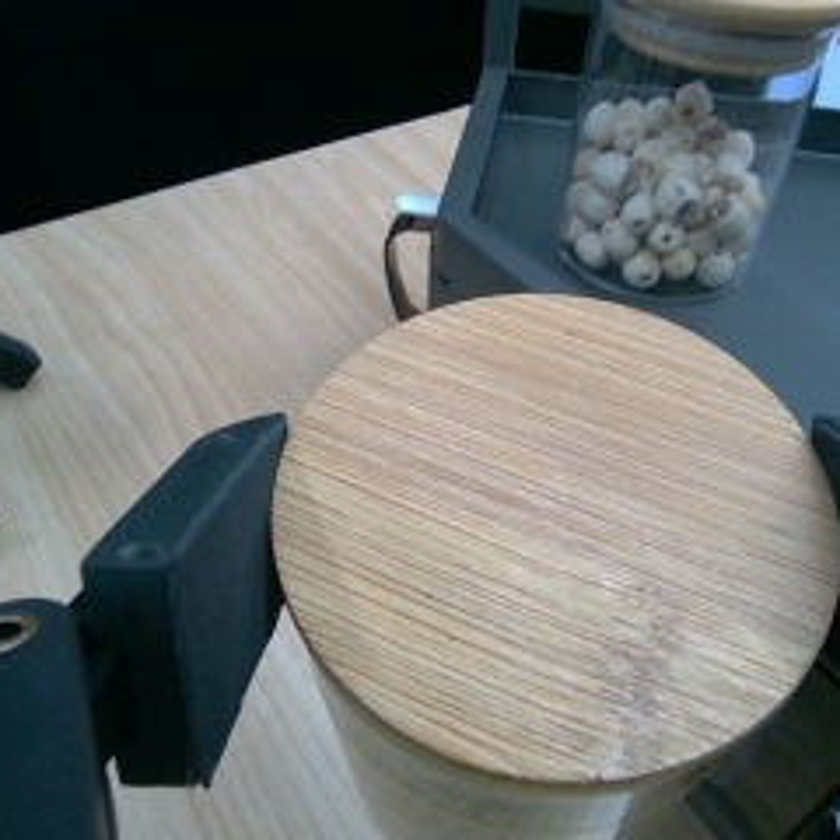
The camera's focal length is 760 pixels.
To grasp the round bamboo lid located at (558, 530), the gripper must open about 6.4 centimetres.
The z-distance from the camera to the round bamboo lid located at (558, 530) is 8.7 centimetres.
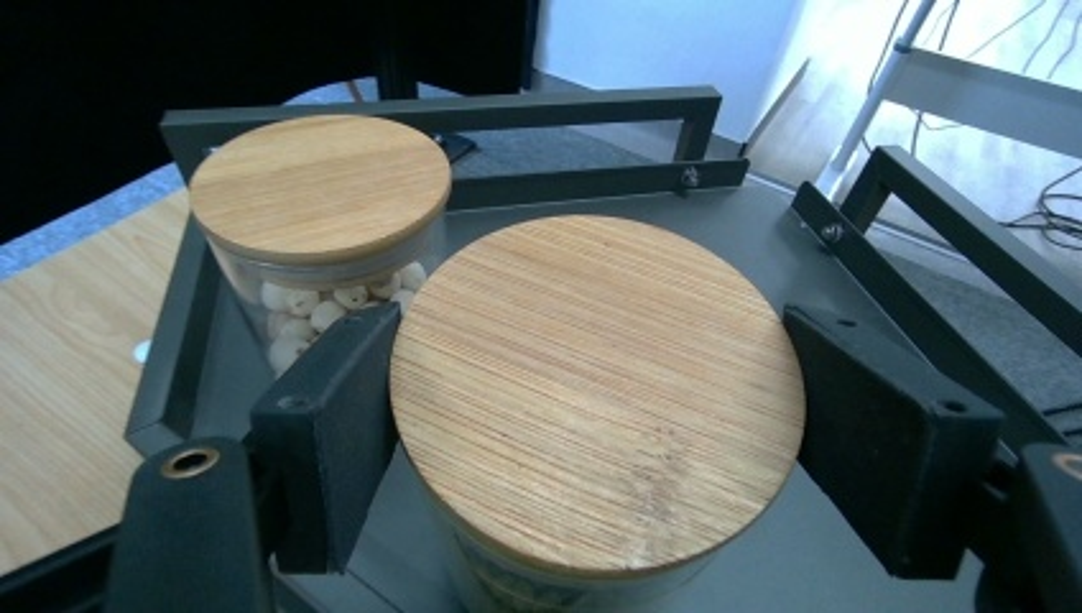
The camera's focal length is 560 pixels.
The z-distance from the camera to the round bamboo lid located at (598, 386) is 8.7 centimetres.
